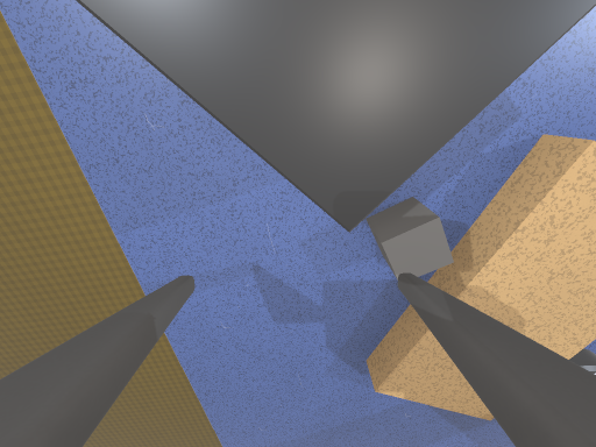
Looking at the image, is the block at (x=411, y=238) situated on the gripper's left or right? Reply in plain English. -> Right, judging by the image.
Looking at the image, is the box at (x=510, y=276) situated on the gripper's left or right? Reply in plain English. -> Right, judging by the image.
Looking at the image, is pixel (x=408, y=236) situated on the gripper's left or right? Reply in plain English. -> Right, judging by the image.
Looking at the image, is pixel (x=96, y=84) situated on the gripper's left or right? Reply in plain English. -> Left, judging by the image.
